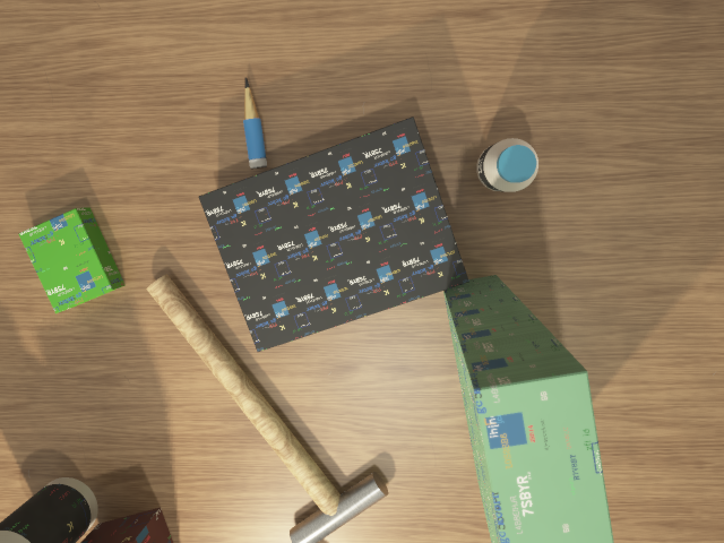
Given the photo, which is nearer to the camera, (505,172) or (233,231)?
(505,172)

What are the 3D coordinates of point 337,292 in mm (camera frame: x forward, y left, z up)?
(560, 22, -19)

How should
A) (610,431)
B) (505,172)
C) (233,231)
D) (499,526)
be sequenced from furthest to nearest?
(610,431)
(233,231)
(505,172)
(499,526)

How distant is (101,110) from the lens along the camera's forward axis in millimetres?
614

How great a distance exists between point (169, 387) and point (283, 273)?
19.9cm

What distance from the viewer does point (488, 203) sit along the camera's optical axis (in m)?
0.595

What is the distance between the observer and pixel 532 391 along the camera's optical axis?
0.954 feet

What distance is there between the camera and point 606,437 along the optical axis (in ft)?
2.025

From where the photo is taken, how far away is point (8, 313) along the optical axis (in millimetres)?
652

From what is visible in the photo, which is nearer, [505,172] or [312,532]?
[505,172]

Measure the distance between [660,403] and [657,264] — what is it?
0.139m

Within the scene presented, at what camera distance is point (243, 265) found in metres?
0.564

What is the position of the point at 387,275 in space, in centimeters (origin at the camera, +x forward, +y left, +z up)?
(55.4, -2.3, -0.4)

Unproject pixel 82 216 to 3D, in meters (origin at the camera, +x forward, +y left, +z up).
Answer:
(0.606, 0.277, 0.054)

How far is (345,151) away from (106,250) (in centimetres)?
27.4

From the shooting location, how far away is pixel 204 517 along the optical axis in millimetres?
666

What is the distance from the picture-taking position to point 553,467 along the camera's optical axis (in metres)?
0.295

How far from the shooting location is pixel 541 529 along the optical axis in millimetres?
300

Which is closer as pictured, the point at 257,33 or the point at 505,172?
the point at 505,172

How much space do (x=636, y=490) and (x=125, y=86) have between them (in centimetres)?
65.5

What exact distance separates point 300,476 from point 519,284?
294 mm

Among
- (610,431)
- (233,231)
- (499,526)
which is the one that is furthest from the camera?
(610,431)

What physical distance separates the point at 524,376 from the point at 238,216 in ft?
1.110
